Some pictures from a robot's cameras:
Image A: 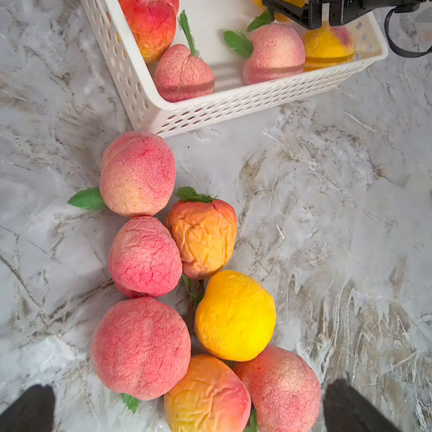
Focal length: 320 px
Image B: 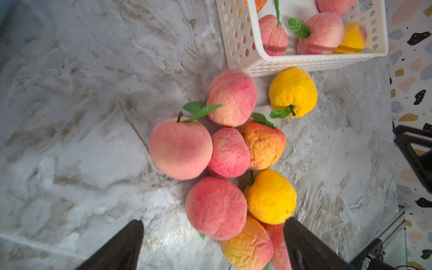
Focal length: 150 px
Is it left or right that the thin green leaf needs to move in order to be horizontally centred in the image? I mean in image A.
Right
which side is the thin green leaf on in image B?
Right
